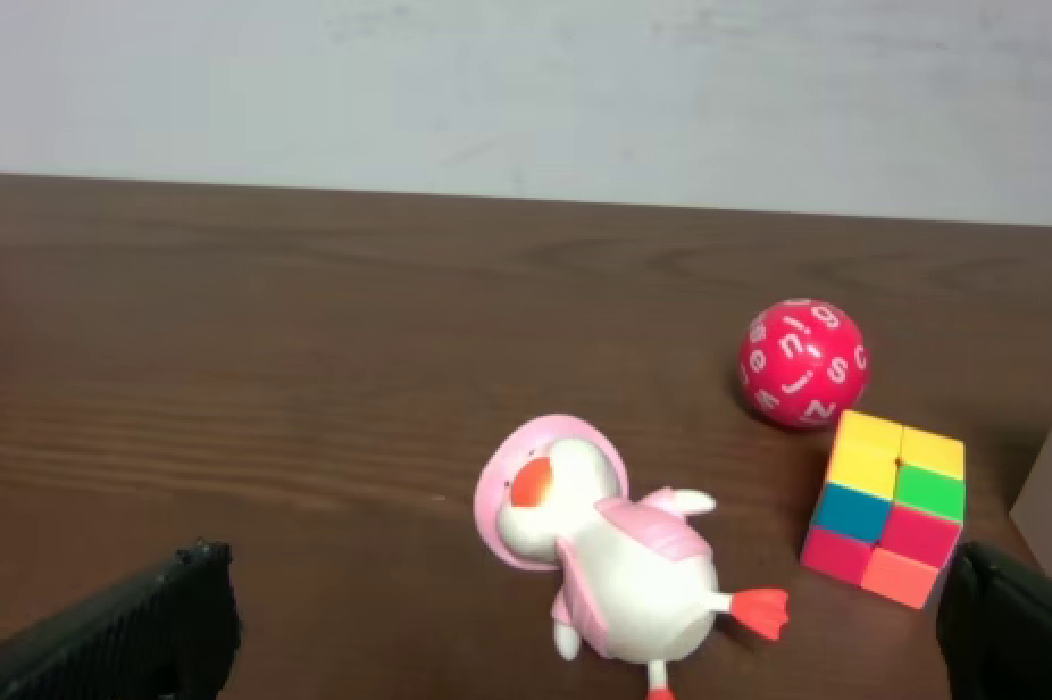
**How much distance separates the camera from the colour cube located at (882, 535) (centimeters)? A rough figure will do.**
About 28 cm.

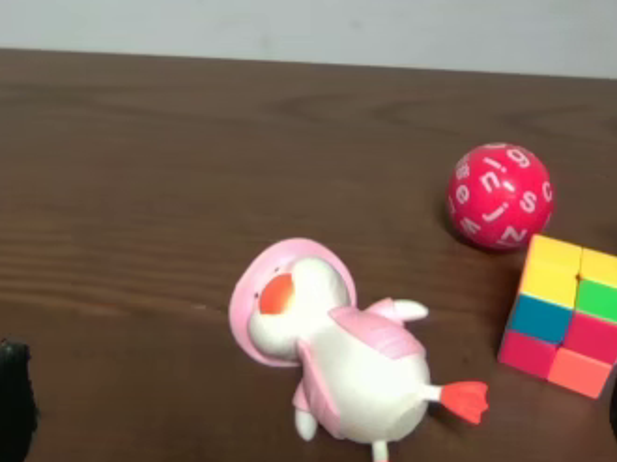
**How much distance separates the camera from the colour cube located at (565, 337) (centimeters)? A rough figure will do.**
About 28 cm.

